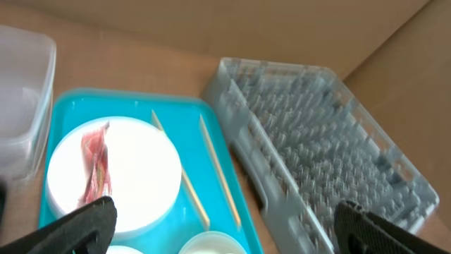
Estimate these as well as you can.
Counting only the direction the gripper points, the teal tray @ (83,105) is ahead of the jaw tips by 307 mm.
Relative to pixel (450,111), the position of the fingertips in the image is lower.
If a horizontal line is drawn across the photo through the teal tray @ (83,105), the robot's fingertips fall below it.
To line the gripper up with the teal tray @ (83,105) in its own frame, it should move 253 mm to the left and 69 mm down.
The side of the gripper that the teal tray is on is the left.
